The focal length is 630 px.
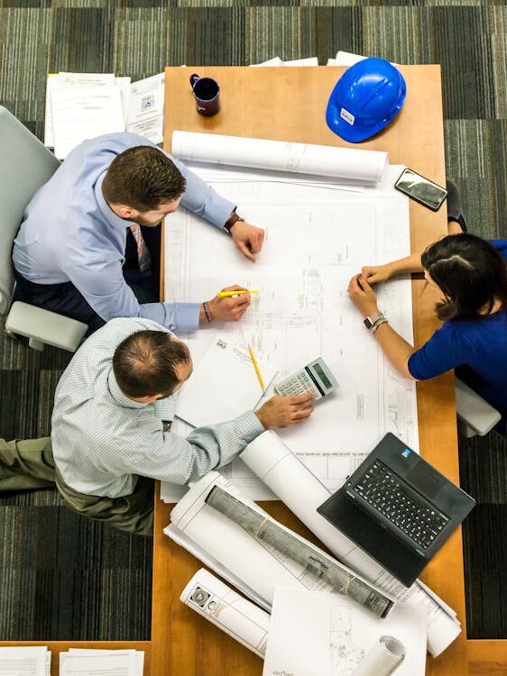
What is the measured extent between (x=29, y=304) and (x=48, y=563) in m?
0.91

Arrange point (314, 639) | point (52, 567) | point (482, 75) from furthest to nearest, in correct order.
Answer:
point (482, 75), point (52, 567), point (314, 639)

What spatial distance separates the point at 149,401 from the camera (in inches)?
49.4

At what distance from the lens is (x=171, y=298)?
147 cm

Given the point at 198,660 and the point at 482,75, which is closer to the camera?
the point at 198,660

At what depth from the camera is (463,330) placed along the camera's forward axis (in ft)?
4.33

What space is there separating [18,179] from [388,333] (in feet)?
3.06

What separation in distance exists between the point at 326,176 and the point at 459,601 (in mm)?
978

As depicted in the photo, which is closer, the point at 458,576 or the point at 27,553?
the point at 458,576

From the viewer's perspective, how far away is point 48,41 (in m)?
2.44

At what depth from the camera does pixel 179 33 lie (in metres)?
2.44

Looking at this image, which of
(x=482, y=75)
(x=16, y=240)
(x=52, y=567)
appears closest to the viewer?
(x=16, y=240)

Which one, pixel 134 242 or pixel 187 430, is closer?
pixel 187 430

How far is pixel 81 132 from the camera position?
81.9 inches

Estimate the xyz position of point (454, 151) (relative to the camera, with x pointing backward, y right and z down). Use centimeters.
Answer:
(-234, 74, -69)

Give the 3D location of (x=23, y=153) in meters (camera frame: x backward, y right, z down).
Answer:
(-1.50, -0.54, -0.44)

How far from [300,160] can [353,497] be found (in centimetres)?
78

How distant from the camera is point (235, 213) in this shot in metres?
1.47

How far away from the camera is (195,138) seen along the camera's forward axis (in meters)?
1.50

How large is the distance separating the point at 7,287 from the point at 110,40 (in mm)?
1373

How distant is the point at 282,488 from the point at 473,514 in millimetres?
1048

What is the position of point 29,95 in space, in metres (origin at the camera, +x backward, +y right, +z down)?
(-2.39, -0.85, -0.92)

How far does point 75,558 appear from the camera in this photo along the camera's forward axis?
2035 millimetres
